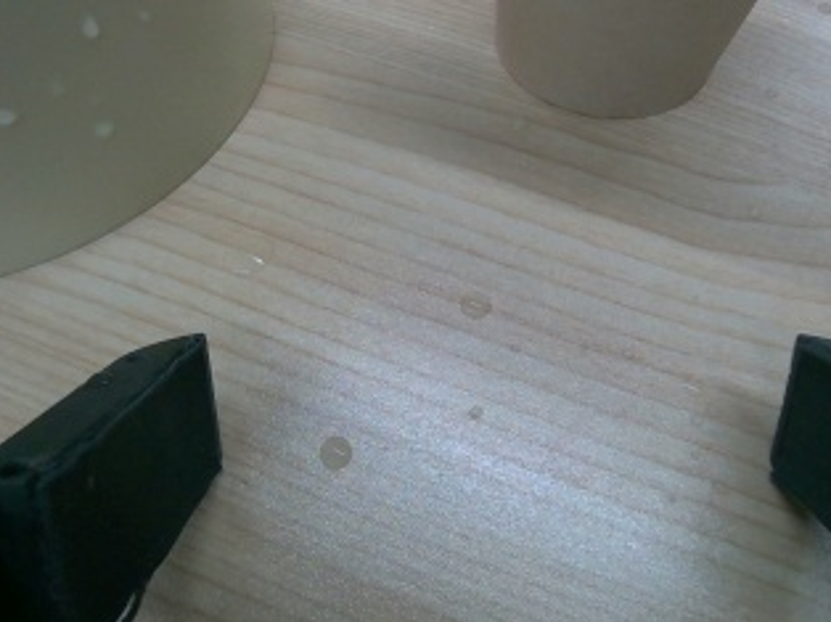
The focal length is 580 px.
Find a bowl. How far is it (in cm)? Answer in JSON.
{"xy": [54, 120], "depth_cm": 9.4}
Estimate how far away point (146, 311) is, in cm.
11.1
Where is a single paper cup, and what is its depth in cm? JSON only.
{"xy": [617, 43], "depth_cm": 11.3}
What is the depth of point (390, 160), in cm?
12.7
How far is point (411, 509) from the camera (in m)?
0.094
